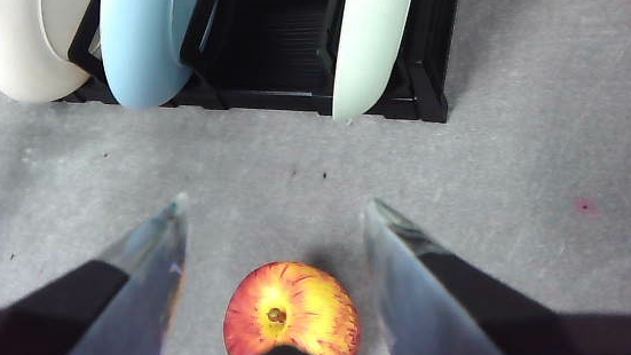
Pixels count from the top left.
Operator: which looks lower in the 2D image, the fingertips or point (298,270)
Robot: Point (298,270).
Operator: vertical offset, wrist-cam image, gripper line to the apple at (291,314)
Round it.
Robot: Down by 5 inches.
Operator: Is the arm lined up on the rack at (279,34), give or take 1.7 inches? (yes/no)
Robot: Yes.
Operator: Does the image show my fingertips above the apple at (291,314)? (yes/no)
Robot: Yes.
